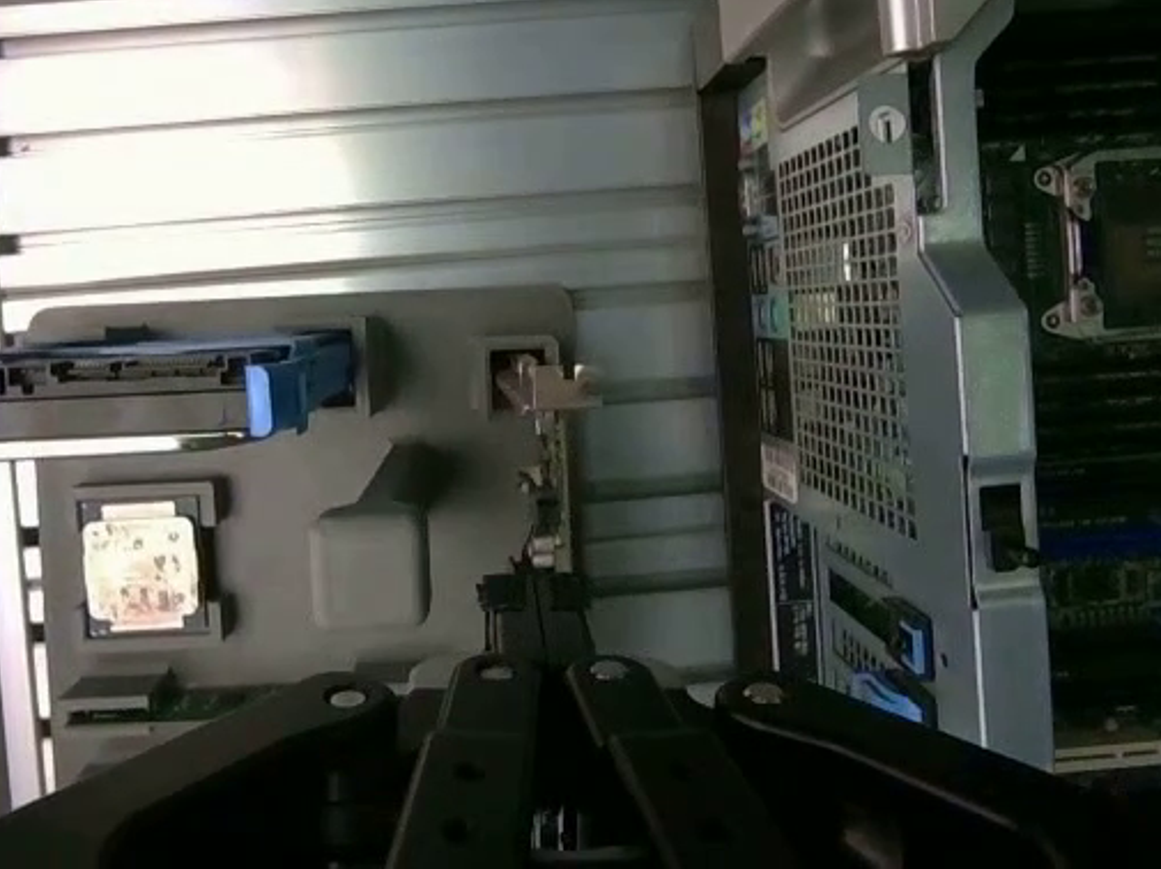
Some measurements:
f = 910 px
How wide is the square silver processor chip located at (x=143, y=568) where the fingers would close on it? about 4.4 centimetres
